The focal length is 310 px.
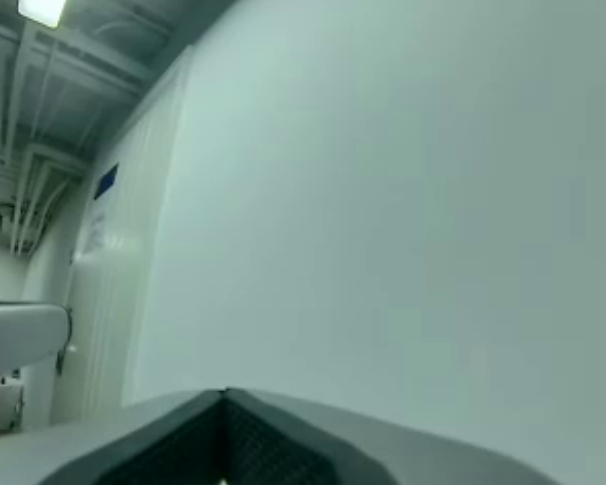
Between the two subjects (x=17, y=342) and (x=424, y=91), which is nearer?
(x=17, y=342)

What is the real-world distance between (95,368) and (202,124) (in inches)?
32.07

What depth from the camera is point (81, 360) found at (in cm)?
89.8

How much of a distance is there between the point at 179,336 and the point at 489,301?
0.511 m

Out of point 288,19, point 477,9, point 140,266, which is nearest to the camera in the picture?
point 477,9

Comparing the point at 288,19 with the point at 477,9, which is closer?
the point at 477,9

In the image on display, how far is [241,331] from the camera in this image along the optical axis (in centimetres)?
45.5

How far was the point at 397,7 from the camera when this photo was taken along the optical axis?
0.410 meters

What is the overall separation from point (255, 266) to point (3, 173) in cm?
317.4

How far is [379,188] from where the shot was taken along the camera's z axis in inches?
14.64

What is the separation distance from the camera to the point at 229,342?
465 mm

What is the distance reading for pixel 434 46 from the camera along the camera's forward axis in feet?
1.184

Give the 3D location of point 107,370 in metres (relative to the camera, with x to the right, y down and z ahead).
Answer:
(-0.538, 0.376, 0.731)

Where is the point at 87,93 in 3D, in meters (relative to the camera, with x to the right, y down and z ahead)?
(-1.193, -0.875, 1.391)

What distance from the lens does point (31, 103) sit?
141.2 centimetres

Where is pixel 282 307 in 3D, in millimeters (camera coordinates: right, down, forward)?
(-26, 88, 418)

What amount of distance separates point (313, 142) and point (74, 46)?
1.265 meters

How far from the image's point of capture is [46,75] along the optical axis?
1056mm

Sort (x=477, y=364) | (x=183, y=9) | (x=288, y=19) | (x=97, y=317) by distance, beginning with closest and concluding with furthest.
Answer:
(x=477, y=364) < (x=288, y=19) < (x=97, y=317) < (x=183, y=9)

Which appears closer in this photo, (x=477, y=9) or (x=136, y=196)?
(x=477, y=9)

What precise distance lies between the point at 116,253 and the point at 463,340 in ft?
3.204

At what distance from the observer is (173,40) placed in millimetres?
1162

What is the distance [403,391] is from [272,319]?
0.645 feet
